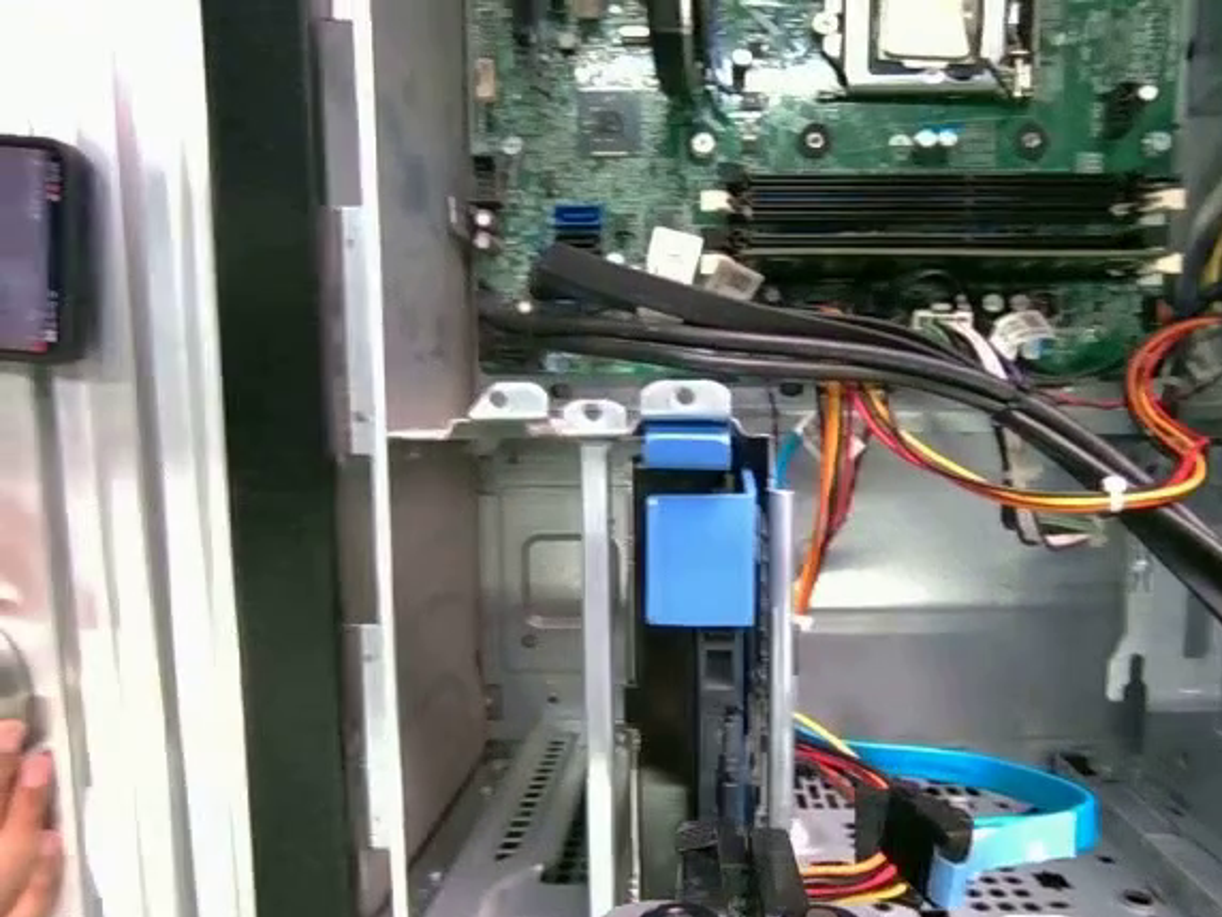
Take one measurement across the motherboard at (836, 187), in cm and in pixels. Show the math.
True span ≈ 23.4 cm
Edge pixels: (475, 187), (1171, 187)
Apparent span = 1171 − 475 = 696 px
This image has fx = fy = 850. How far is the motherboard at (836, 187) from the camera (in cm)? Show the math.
Distance = focal length × true span ÷ apparent span = 850 × 23.4 ÷ 696 = 28.6 cm
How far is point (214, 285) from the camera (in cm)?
14.7
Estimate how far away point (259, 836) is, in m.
0.16
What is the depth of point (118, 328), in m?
0.32
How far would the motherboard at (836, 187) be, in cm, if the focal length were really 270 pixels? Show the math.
Distance = focal length × true span ÷ apparent span = 270 × 23.4 ÷ 696 = 9.1 cm
